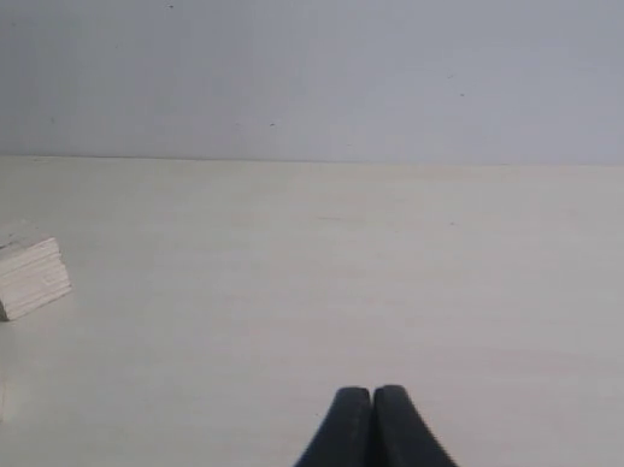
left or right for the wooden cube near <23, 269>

Left, judging by the image.

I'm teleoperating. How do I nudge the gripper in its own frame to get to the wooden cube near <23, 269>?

The gripper should go 24.1 cm to the left, 7.8 cm down and 30.1 cm forward.

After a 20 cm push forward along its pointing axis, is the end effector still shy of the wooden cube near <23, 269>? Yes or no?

yes

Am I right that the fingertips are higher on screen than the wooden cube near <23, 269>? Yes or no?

No.

